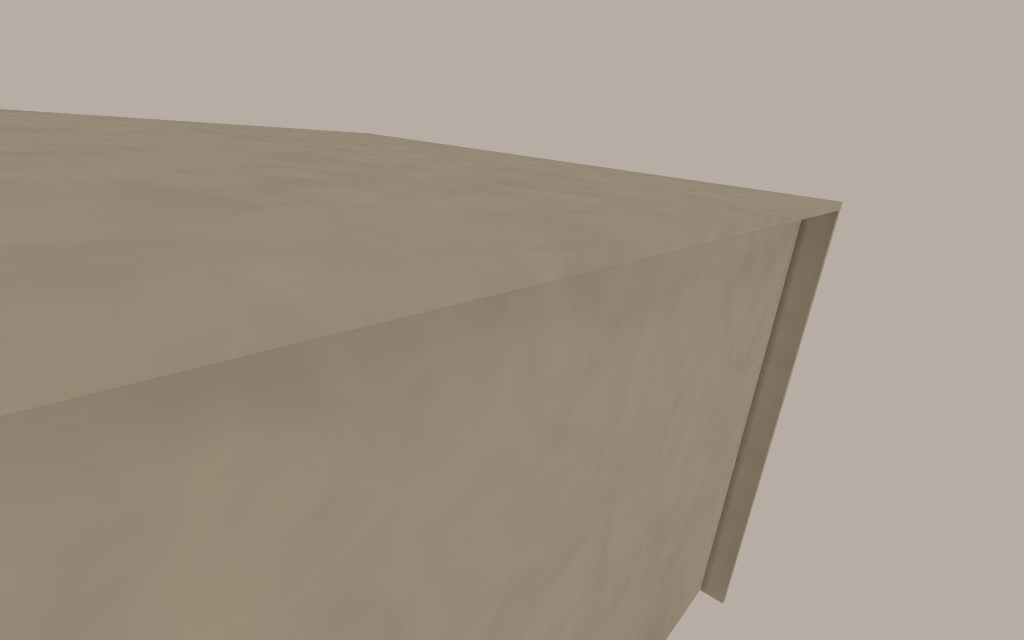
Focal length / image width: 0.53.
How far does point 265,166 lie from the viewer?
6.714 feet

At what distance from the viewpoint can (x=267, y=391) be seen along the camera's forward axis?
0.881 meters

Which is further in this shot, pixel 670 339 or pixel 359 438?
pixel 670 339

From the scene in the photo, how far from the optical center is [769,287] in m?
3.203

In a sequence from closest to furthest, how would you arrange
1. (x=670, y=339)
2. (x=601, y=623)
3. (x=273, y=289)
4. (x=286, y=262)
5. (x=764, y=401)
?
(x=273, y=289) < (x=286, y=262) < (x=670, y=339) < (x=601, y=623) < (x=764, y=401)

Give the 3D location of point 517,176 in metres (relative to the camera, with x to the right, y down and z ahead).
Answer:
(0.027, -0.705, 2.691)

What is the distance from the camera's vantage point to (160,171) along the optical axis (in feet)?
5.431

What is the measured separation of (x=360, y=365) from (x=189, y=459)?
0.307 m

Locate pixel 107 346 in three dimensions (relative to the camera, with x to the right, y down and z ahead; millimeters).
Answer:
(-392, 26, 531)

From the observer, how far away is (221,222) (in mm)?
1076

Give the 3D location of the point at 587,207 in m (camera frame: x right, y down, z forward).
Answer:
(0.253, -0.377, 1.836)

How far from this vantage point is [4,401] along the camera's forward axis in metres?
0.482

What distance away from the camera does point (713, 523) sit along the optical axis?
394.6 centimetres

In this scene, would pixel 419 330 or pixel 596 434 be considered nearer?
pixel 419 330

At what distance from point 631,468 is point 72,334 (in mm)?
2078

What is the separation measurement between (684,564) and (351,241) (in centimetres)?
343.1

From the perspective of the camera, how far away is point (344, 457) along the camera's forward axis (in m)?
1.049

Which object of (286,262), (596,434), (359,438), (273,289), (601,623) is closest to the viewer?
(273,289)

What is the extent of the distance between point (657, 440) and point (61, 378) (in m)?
2.265

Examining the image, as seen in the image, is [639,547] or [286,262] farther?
[639,547]

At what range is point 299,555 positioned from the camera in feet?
3.390

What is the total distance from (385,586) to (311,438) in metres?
0.496

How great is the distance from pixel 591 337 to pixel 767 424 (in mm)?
2598
